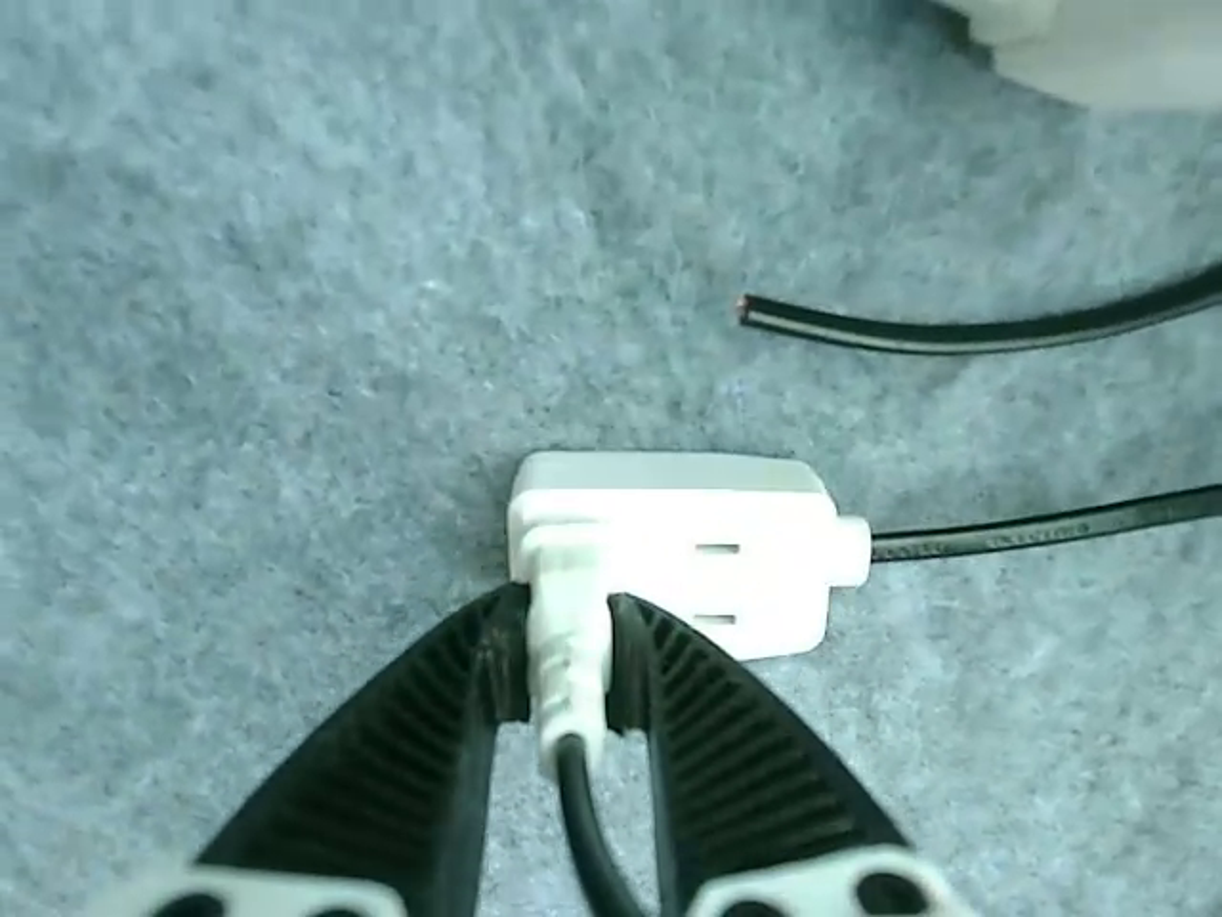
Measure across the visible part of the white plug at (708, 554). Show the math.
Real size ≈ 5.8 cm
Edges: (508, 542), (868, 565)
Apparent size = √((868 - 508)² + (565 - 542)²) = 361 px
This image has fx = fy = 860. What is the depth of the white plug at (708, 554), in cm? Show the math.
Distance from the camera = focal length × real size / apparent size = 860 × 5.8 / 361 = 13.8 cm
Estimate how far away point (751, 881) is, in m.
0.081
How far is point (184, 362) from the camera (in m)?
0.137
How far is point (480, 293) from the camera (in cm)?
13.6
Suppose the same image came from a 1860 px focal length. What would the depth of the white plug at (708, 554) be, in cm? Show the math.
Distance from the camera = focal length × real size / apparent size = 1860 × 5.8 / 361 = 29.9 cm
